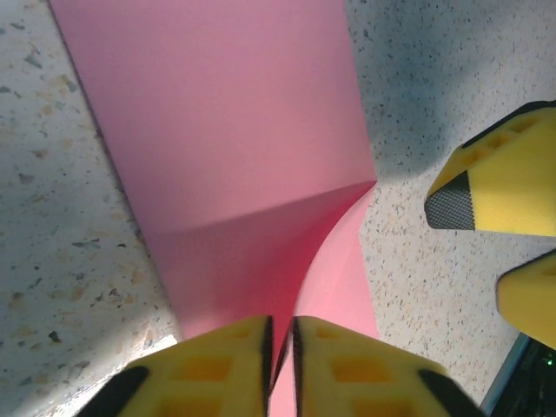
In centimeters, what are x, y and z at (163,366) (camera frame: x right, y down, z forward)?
(-2.2, 3.0, 6.4)

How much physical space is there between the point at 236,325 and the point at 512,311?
0.247ft

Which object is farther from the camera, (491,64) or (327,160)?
(491,64)

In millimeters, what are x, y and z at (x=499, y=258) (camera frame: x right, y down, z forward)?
(185, 42, 280)

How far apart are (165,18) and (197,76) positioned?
0.019m

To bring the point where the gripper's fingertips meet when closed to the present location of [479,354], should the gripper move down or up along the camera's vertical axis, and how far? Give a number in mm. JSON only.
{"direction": "down", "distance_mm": 82}

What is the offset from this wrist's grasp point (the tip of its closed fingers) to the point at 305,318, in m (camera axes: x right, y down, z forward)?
(0.006, -0.007, -0.008)

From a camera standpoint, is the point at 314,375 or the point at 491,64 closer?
the point at 314,375

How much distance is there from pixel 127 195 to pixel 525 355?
1.271 feet

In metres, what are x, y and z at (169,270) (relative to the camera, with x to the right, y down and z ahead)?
(-0.035, 0.020, 0.110)

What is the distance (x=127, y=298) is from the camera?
102mm

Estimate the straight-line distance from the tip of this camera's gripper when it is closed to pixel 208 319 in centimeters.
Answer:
3.7

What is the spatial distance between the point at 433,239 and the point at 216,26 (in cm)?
17.4

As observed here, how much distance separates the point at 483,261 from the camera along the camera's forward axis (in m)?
0.259

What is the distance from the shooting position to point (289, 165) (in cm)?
13.7

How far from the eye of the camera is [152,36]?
10.2 centimetres

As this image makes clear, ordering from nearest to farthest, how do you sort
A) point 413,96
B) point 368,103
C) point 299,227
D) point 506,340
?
point 299,227 < point 368,103 < point 413,96 < point 506,340

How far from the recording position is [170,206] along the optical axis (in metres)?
0.109

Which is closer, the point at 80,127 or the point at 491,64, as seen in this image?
the point at 80,127

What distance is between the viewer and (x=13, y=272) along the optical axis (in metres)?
0.085

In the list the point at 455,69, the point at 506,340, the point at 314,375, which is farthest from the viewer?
the point at 506,340

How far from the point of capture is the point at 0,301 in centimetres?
8.4

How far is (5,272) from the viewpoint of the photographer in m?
0.084

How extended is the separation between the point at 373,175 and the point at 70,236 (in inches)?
5.28

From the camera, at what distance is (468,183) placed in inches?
5.56

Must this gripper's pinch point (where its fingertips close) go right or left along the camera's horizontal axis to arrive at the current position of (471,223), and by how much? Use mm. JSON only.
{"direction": "right", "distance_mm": 84}
